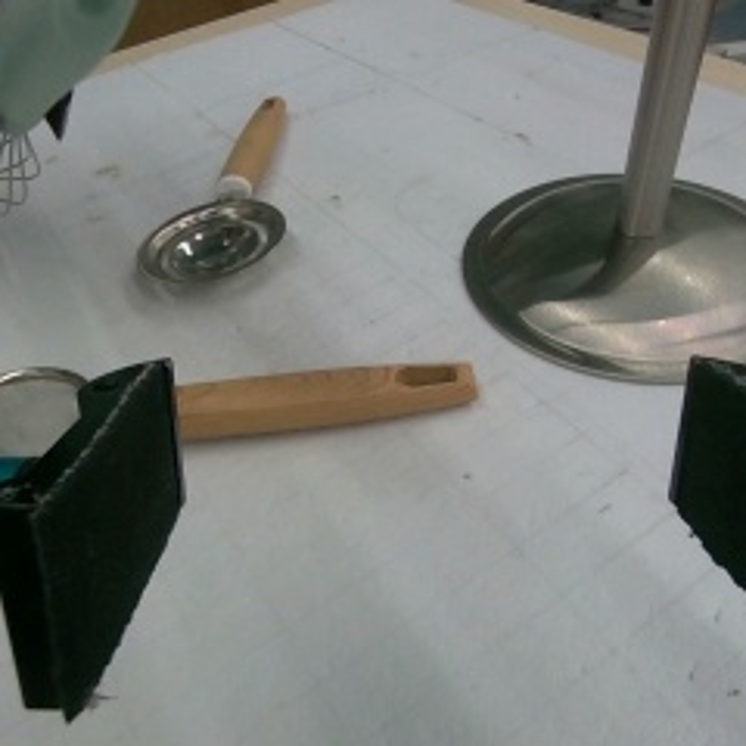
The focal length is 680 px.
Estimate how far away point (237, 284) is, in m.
0.32
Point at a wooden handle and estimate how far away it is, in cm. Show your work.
Position in the image: (309, 399)
Opposite edges: (323, 370), (329, 425)
Size in the image = √((329 - 323)² + (425 - 370)²) = 55 px
Physical size ≈ 2.0 cm
Depth = focal length · physical size / size in the image = 680 · 2.0 / 55 = 24.7 cm
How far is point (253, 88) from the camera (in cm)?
49.2
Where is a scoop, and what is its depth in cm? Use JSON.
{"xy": [219, 237], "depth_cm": 33.1}
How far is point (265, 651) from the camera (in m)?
0.19
